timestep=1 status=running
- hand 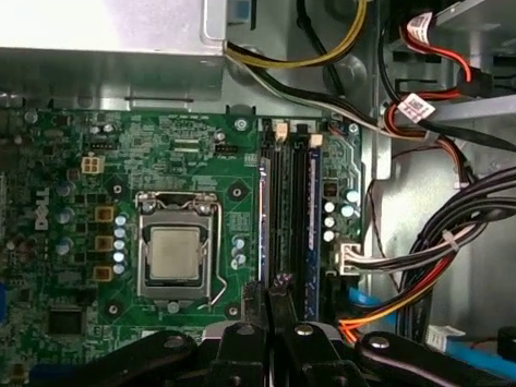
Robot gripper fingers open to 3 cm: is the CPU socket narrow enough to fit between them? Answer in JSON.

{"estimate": false}

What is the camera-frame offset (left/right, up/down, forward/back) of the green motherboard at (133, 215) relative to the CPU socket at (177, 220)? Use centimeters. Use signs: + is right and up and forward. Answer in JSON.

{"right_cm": -2.8, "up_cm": 0.3, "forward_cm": 0.3}

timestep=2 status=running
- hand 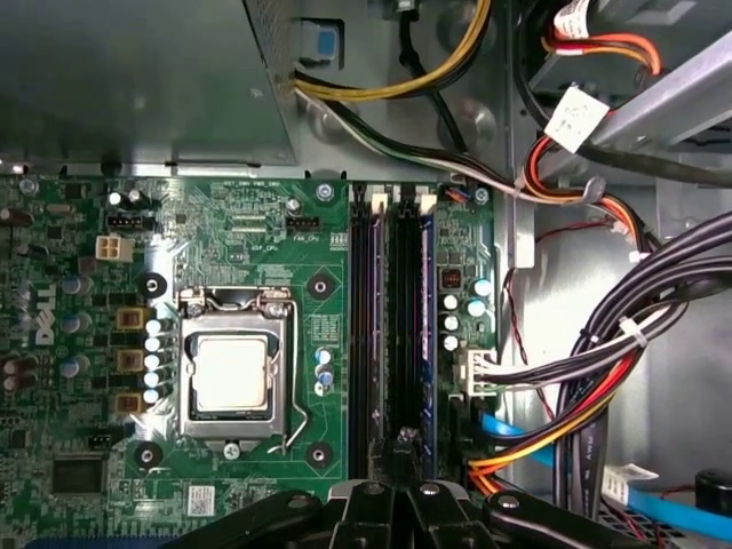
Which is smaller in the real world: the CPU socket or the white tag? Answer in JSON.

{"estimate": "white tag"}

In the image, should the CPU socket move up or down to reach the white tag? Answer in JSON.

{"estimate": "up"}

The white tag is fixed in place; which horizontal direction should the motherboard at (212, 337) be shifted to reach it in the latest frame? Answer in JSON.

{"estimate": "right"}

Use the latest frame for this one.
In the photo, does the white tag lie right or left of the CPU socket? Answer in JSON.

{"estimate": "right"}

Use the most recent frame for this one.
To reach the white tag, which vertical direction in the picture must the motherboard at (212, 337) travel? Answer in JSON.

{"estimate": "up"}

